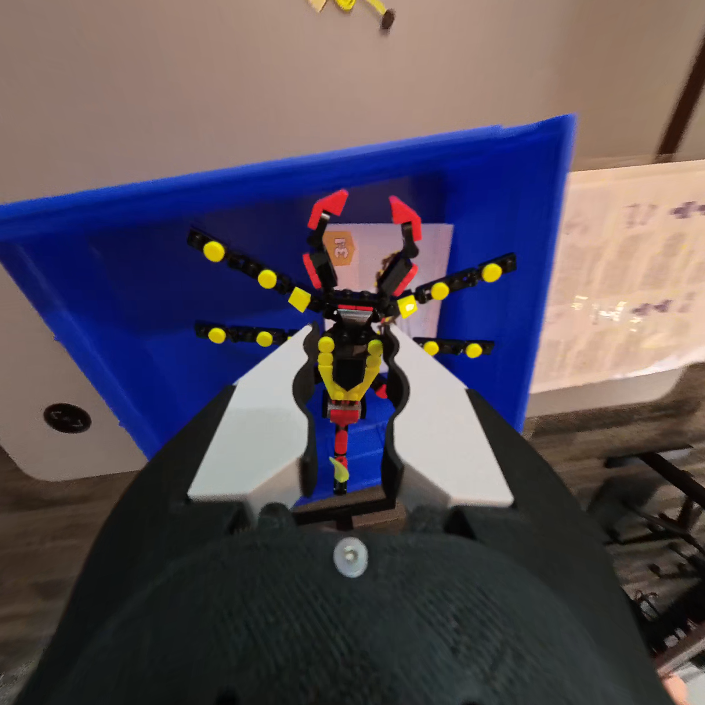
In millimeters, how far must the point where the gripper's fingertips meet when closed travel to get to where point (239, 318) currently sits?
134

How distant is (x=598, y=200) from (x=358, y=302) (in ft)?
0.854

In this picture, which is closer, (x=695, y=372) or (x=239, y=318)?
(x=239, y=318)

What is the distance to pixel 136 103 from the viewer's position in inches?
6.97

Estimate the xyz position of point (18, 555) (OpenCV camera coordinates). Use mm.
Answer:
(-1464, 889, 1298)

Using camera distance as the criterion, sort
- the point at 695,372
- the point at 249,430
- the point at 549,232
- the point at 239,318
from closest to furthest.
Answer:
the point at 249,430 < the point at 549,232 < the point at 239,318 < the point at 695,372

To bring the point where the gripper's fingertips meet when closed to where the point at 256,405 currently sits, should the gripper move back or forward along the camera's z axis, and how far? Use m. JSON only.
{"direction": "back", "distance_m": 0.067}

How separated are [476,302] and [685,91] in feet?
0.743

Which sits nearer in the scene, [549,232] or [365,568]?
[365,568]

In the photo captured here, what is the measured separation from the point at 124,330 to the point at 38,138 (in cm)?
12.2

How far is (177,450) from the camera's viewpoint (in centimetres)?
7.3

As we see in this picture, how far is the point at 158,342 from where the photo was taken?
246 millimetres

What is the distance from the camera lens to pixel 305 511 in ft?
4.582

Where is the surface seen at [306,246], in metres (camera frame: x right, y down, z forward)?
(-0.036, -0.083, 0.230)

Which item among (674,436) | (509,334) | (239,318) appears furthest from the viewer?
(674,436)

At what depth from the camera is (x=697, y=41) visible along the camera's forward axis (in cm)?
21.2

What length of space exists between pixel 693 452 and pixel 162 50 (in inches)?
114.40

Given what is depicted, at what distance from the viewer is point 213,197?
0.158 metres

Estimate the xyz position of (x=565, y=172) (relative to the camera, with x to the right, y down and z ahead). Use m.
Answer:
(0.100, -0.085, 0.139)

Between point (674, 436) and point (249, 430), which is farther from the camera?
point (674, 436)

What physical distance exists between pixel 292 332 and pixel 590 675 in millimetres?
151

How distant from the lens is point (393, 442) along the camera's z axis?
76 millimetres

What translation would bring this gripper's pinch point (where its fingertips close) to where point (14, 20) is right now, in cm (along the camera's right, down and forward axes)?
(-17.6, -15.8, 0.1)

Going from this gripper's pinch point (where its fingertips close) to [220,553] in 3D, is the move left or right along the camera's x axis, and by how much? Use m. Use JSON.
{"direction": "left", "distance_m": 0.023}

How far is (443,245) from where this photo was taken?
24.3 cm

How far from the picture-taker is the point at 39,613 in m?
1.529

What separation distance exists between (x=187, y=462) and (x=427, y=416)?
62 mm
